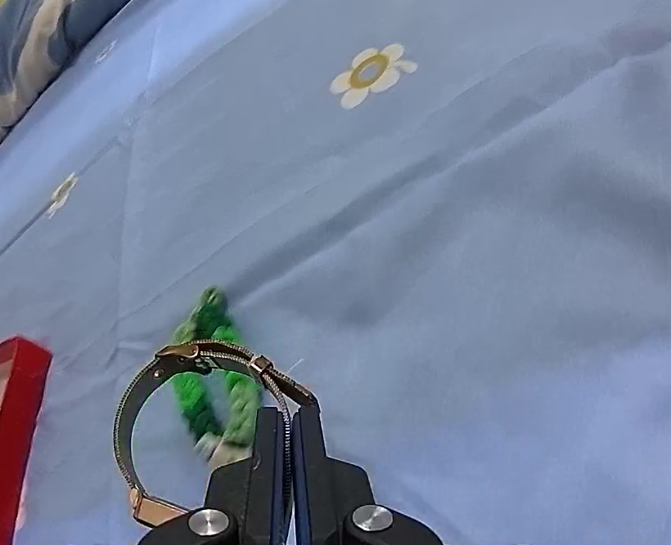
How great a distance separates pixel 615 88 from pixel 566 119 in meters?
0.026

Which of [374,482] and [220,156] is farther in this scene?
[220,156]

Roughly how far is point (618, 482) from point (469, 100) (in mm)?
162

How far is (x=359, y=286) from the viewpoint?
0.192 m

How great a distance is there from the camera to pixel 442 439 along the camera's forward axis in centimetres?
14.3

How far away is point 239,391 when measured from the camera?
0.187m

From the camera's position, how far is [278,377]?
142 mm

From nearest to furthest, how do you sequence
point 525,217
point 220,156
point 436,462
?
point 436,462 < point 525,217 < point 220,156

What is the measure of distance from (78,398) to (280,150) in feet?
0.603

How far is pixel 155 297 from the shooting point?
0.262 metres

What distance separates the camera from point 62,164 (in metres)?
0.473

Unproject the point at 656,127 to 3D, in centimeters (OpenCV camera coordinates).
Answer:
(11.7, -5.3, 14.9)

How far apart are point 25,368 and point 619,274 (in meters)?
0.329

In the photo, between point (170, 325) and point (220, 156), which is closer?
point (170, 325)

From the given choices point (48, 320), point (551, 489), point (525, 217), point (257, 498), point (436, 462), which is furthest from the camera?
point (48, 320)

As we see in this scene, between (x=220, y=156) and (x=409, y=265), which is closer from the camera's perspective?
(x=409, y=265)

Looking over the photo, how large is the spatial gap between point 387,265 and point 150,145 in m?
0.252

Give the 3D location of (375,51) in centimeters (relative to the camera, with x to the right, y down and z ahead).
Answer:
(2.4, -12.3, 26.2)

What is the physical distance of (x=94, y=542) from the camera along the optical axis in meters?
0.195

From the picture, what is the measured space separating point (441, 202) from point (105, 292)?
0.217 m

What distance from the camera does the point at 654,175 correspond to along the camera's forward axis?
143 mm

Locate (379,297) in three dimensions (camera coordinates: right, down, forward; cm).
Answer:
(1.6, 0.9, 18.4)

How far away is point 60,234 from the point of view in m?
0.386
